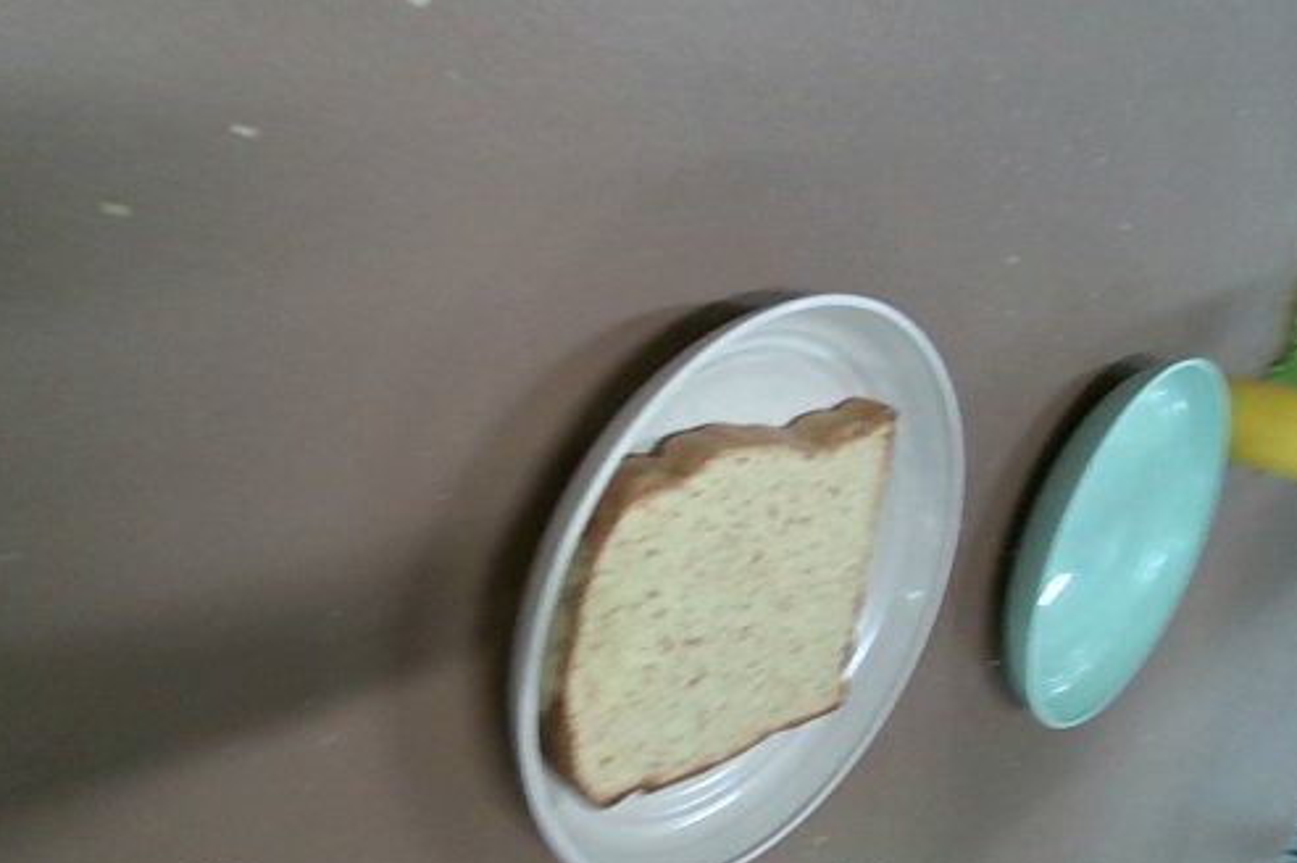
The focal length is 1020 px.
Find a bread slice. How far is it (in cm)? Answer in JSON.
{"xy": [719, 577], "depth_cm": 30.1}
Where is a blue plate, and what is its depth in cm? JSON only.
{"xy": [1129, 498], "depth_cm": 53.6}
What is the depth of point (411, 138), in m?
0.217
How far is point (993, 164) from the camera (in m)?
0.366
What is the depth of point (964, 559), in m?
0.451
